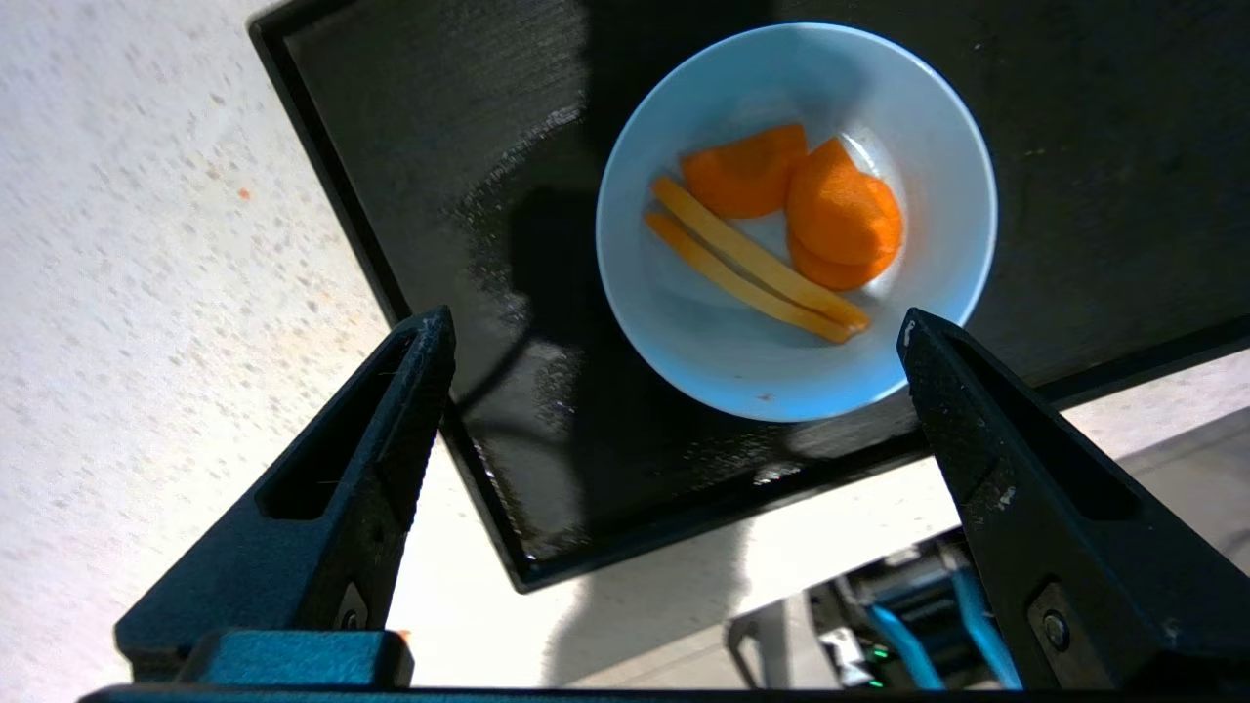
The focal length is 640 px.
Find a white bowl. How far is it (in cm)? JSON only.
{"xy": [822, 76], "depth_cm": 21.6}
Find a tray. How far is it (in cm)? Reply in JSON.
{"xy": [462, 101], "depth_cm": 25.7}
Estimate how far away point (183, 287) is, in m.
0.285
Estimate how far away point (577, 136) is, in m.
0.255
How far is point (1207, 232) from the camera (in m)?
0.250
